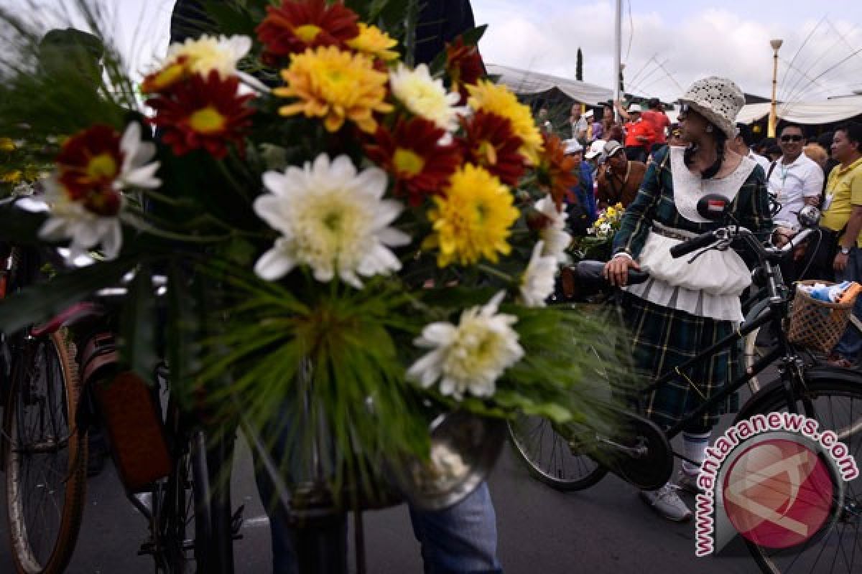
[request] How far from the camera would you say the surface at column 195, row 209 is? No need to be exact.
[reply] about 2.4 meters
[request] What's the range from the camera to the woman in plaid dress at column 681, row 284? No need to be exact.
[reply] about 4.4 meters
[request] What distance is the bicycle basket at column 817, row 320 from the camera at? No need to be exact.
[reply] about 3.8 meters
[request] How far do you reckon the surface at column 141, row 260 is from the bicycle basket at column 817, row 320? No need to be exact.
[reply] about 2.3 meters
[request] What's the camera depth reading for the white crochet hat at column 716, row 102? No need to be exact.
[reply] about 4.3 meters
